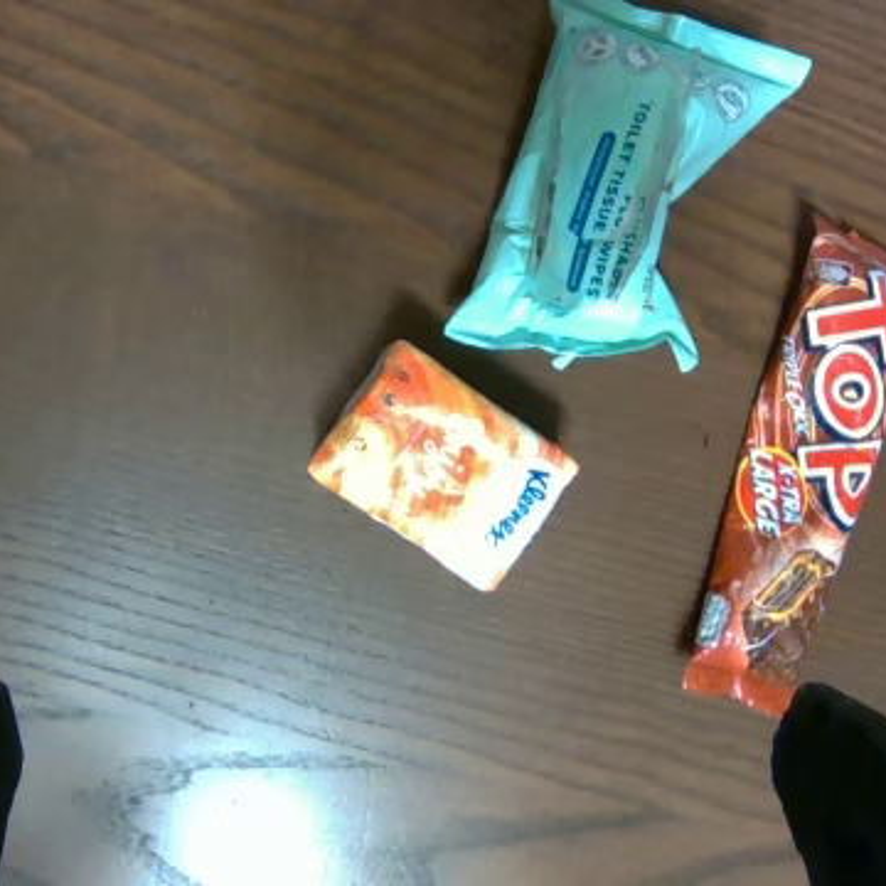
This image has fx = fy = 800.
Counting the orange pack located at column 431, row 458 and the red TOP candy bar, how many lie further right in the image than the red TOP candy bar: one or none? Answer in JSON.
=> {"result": "none"}
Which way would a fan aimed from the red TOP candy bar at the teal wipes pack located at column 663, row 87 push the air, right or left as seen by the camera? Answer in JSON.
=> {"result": "left"}
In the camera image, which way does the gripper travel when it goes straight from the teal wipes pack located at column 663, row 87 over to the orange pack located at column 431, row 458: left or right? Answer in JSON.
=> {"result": "left"}
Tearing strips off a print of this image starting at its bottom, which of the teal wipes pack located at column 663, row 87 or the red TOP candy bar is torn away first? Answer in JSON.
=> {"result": "the red TOP candy bar"}
